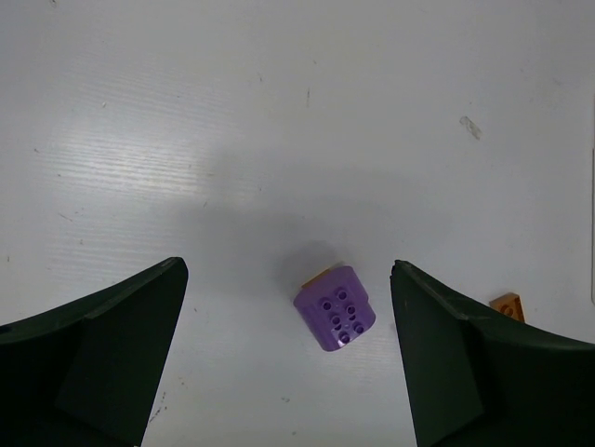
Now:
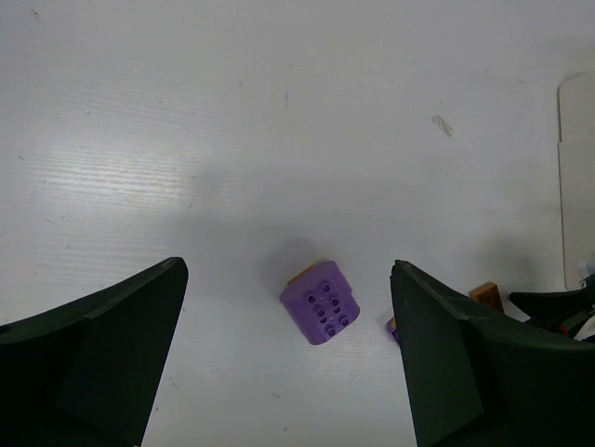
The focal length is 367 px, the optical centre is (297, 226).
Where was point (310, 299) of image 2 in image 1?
[326, 306]
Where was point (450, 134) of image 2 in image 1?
[478, 137]
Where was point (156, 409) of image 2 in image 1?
[165, 408]
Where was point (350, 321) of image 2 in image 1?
[365, 329]
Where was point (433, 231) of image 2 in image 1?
[455, 238]
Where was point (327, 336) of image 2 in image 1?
[341, 343]
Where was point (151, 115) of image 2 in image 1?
[167, 110]
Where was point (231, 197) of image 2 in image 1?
[248, 197]
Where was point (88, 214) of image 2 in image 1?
[102, 210]
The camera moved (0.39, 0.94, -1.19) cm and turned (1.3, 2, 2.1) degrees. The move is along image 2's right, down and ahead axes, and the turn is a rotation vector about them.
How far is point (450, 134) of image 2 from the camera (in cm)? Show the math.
In image 1: (478, 137)
Lens distortion: small
With the camera's turn undone = (478, 137) rotated by (-1.3, -2, -2.1) degrees = (458, 141)
Shift in x = 458 - 450 = 8 px, too small to triangulate
Estimated depth: about 39.7 cm
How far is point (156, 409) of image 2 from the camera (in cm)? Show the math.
In image 1: (165, 408)
Lens distortion: small
With the camera's turn undone = (165, 408) rotated by (-1.3, -2, -2.1) degrees = (156, 426)
Shift in y = 426 - 409 = 17 px
Pixels from centre = 426 - 226 = 200 px
Depth = (focal length * move down - pixels from centre * move ahead) / shift = (367 * 0.94 - 200 * (-1.19)) / 17 = (344.98 - (-238)) / 17 = 582.98 / 17 = 34.3 cm
